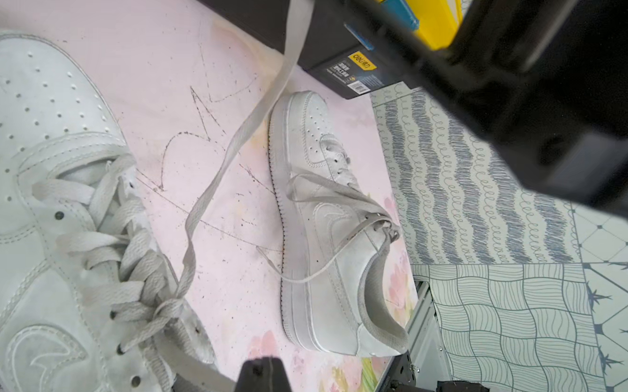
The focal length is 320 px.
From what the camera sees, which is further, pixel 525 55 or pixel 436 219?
pixel 436 219

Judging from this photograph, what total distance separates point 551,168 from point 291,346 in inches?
12.75

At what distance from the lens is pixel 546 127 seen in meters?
0.10

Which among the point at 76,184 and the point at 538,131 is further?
the point at 76,184

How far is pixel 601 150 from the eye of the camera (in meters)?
0.09

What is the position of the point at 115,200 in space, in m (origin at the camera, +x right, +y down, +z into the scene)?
(-0.100, 0.002, 0.146)

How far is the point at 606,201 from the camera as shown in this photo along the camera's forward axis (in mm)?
94

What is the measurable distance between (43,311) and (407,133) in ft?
2.31

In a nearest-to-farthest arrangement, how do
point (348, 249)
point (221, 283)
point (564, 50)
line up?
point (564, 50) < point (221, 283) < point (348, 249)

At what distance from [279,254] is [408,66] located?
28.2 centimetres

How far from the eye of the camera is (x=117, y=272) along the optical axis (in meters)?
0.14

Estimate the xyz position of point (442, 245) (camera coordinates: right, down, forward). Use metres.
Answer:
(0.271, 0.102, 0.755)

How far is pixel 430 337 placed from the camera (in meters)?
0.74

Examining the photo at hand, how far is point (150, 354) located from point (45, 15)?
0.22m

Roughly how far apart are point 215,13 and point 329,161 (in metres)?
0.19

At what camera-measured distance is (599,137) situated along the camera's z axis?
87mm

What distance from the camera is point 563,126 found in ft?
0.30

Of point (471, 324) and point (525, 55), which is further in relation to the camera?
point (471, 324)

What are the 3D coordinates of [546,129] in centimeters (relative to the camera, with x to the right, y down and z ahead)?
(6.1, -1.7, 9.7)

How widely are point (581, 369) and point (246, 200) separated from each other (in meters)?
0.73

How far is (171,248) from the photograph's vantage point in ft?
0.81

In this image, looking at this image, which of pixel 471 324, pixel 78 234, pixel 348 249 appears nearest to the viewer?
pixel 78 234

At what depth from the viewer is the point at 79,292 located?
127 mm
